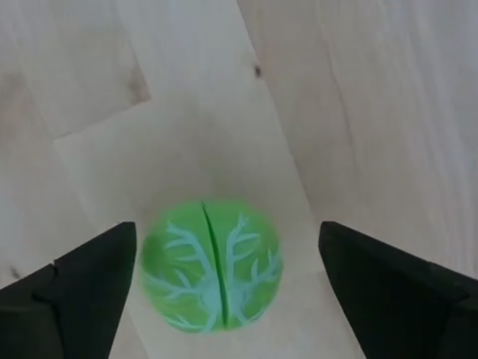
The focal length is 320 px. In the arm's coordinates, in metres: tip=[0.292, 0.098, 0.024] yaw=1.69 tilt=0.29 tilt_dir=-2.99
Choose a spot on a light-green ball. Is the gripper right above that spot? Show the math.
Light-green ball: pixel (211, 264)
Going straight down, the gripper lands at: (231, 238)
Error right in the image ≈ -0.007 m
Error up in the image ≈ -0.006 m
Image right, in the arm's axes = (cos(yaw), sin(yaw)) = (cos(1.69), sin(1.69)) = (-0.119, 0.993)
Image up, in the arm's axes = (-sin(yaw), cos(yaw)) = (-0.993, -0.119)
Move = error right · image right + error up · image up = -0.007 · (-0.119, 0.993) + (-0.006) · (-0.993, -0.119) = (0.007, -0.006) m
Goal = tip + move = (0.292, 0.098) + (0.007, -0.006) = (0.299, 0.092) m
Length of the move = √(0.007² + (-0.006)²) = 0.009 m
Lined up (within 0.02 m)? 0.009 < 0.02, so yes
